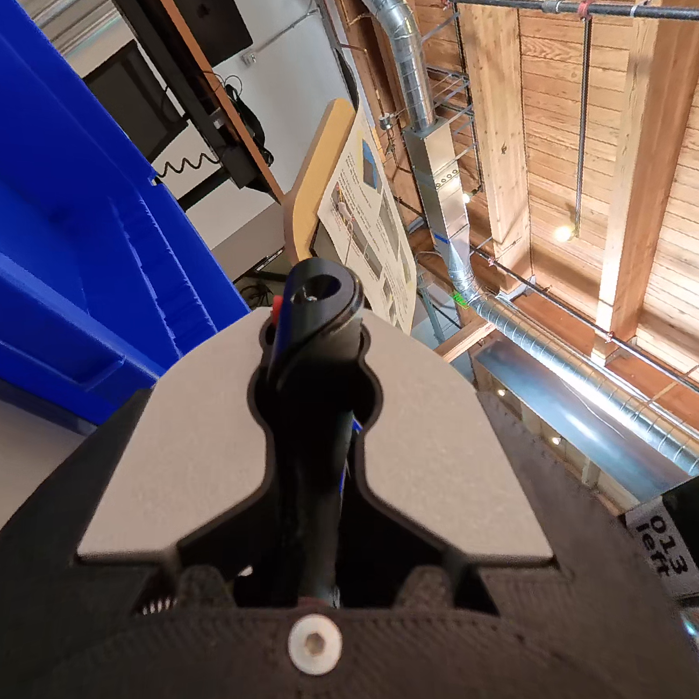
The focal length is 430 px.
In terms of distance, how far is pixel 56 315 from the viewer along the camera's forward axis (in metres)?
0.159

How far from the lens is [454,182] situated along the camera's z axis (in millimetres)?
4041

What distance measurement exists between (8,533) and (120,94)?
2472mm

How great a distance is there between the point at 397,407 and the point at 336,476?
0.027 meters

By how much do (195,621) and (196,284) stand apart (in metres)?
0.274

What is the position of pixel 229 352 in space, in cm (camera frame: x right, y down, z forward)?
(-2.9, 0.1, 10.2)

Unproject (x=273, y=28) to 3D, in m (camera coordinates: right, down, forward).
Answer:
(-0.728, -3.013, 4.005)

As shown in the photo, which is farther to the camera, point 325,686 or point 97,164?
point 97,164

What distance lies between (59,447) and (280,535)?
0.148 m

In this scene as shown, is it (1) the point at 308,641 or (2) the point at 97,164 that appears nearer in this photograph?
(1) the point at 308,641

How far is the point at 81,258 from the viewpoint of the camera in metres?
0.351

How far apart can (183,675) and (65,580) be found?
0.024 metres

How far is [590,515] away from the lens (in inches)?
2.77

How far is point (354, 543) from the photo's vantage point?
79 mm

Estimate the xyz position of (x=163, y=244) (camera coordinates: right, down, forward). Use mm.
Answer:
(-148, -83, 332)

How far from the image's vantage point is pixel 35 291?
0.151 metres

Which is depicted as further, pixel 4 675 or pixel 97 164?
pixel 97 164

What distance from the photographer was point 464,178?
502.0cm

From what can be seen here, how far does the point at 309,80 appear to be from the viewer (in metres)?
4.455

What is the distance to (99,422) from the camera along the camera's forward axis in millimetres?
222

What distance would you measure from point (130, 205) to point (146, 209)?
0.093ft
